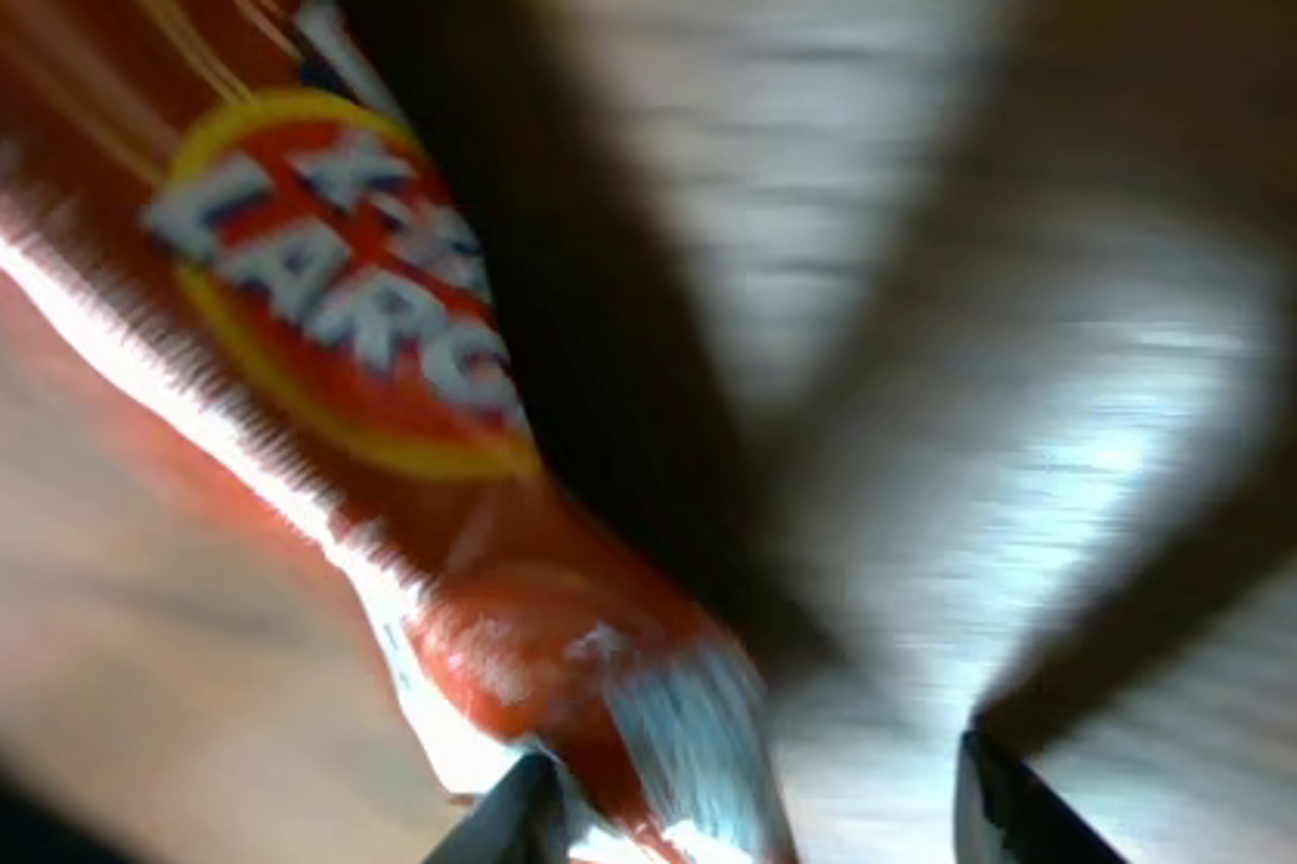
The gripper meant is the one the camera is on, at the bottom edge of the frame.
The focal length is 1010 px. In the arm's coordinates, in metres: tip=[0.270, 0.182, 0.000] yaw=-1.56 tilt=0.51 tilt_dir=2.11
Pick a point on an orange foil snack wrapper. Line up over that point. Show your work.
Orange foil snack wrapper: pixel (97, 57)
Spot straight below the gripper: (746, 807)
Offset right in the picture ≈ -0.052 m
Offset up in the picture ≈ 0.064 m
Picture right, in the arm's axes = (cos(yaw), sin(yaw)) = (cos(-1.56), sin(-1.56)) = (0.011, -1.000)
Picture up, in the arm's axes = (-sin(yaw), cos(yaw)) = (1.000, 0.011)
Move = offset right × picture right + offset up × picture up = -0.052 × (0.011, -1.000) + 0.064 × (1.000, 0.011) = (0.063, 0.053) m
Goal = tip + move = (0.270, 0.182) + (0.063, 0.053) = (0.333, 0.235) m
Length of the move = √(0.063² + 0.053²) = 0.082 m
Already lined up (within 0.02 m)? 0.082 ≥ 0.02, so no
